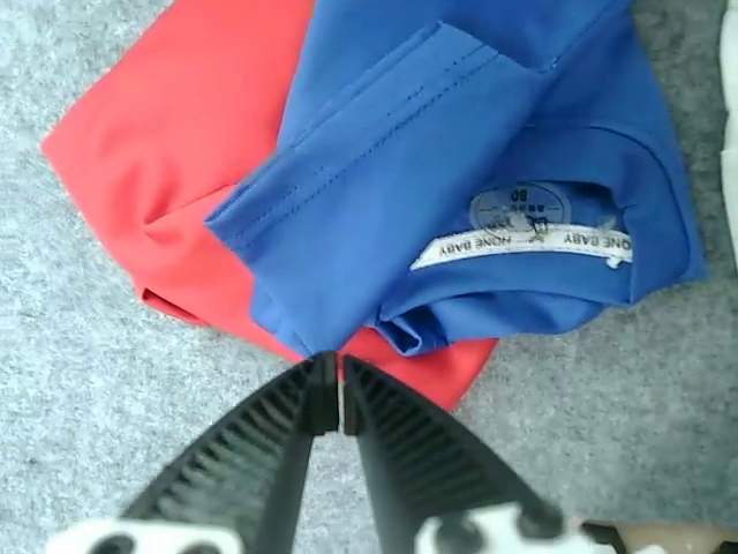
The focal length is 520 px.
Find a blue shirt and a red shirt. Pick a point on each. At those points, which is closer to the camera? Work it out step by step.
Blue shirt: pixel (461, 174), depth ≈ 17.8 cm
Red shirt: pixel (173, 128), depth ≈ 20.2 cm
Depths: 17.8 < 20.2
Answer: blue shirt
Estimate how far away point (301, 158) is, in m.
0.17
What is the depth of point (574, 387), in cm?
21.6
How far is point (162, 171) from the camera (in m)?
0.20
